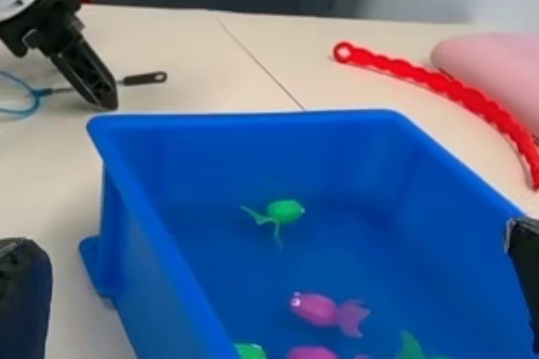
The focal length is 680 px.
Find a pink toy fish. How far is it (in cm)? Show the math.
Position in the image: (314, 309)
Edge pixels: (292, 299), (362, 320)
Span in the image = √((362 - 292)² + (320 - 299)²) = 73 px
Actual span ≈ 3.8 cm
Depth = focal length × actual span / span in the image = 680 × 3.8 / 73 = 35.4 cm
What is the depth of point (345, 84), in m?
0.682
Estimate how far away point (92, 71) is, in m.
0.491
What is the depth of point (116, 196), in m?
0.310
